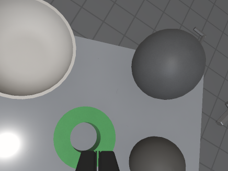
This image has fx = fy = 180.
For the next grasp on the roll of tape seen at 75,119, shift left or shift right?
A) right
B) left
B
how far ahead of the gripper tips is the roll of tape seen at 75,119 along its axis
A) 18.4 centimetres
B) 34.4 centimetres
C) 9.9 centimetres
C
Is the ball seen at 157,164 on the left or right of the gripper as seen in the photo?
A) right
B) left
A
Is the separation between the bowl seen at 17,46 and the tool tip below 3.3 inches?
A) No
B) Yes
A
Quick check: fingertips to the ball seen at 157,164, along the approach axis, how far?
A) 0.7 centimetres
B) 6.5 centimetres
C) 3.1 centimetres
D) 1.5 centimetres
B
